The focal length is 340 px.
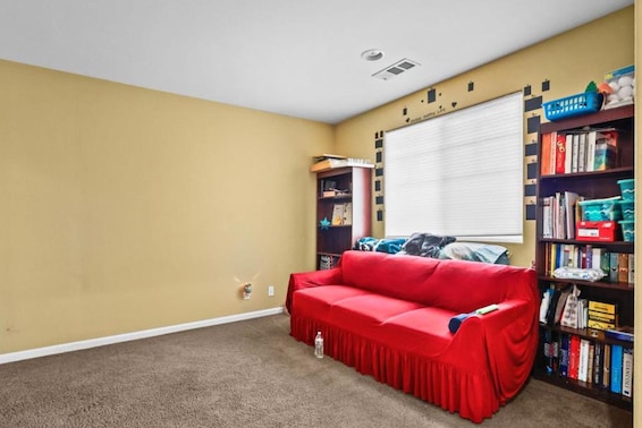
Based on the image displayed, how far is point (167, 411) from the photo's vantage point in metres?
2.17

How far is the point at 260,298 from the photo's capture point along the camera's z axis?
14.4 ft

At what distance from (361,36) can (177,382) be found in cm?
295

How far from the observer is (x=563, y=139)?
7.58ft

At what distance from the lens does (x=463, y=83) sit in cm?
328

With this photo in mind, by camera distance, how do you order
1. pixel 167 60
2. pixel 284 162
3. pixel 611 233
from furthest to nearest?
pixel 284 162
pixel 167 60
pixel 611 233

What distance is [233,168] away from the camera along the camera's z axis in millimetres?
4234

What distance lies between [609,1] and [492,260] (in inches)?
76.0

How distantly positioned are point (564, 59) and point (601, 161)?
946 millimetres

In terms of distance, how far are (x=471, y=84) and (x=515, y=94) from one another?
46 centimetres

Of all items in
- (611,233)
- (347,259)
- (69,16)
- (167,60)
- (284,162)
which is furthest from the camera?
(284,162)

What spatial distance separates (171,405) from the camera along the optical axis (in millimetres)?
2238

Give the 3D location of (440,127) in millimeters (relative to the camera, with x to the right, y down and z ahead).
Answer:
(1254, -905, 3554)

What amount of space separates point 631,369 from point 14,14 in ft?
14.9

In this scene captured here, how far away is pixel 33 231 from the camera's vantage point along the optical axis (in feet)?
10.4

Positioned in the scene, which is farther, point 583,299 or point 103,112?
point 103,112

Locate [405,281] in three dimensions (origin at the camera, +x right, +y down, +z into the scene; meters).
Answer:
(0.76, 0.60, 3.05)

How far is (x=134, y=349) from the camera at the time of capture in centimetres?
329

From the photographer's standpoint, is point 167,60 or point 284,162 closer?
point 167,60

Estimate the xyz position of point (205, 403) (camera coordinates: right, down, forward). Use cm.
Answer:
(-74, 123, 226)

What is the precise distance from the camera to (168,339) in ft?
11.8

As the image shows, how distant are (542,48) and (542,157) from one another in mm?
985

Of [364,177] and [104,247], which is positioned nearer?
[104,247]
